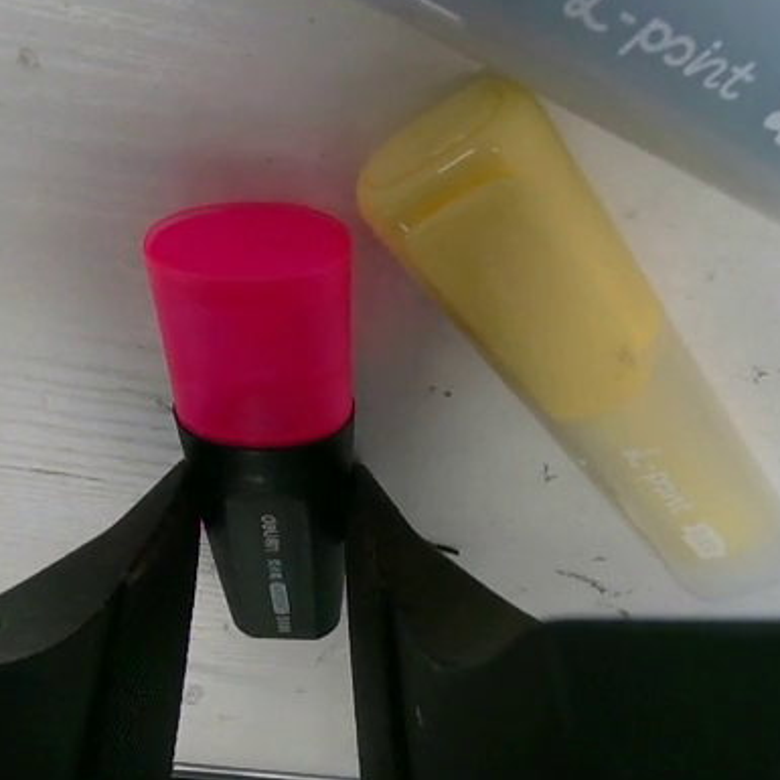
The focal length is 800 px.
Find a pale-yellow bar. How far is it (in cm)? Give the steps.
Pixel: (572, 329)
Endpoints: (524, 402), (659, 301)
Size in the image = sqrt((659 - 524)**2 + (402 - 301)**2) = 169 px
Physical size ~ 2.2 cm
Distance = focal length * physical size / size in the image = 800 * 2.2 / 169 = 10.4 cm
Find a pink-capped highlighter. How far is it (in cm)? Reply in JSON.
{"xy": [254, 351], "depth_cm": 10.4}
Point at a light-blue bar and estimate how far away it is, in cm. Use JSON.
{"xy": [714, 47], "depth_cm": 7.6}
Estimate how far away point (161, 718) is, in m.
0.103
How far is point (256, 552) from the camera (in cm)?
13.7
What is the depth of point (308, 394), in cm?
11.2
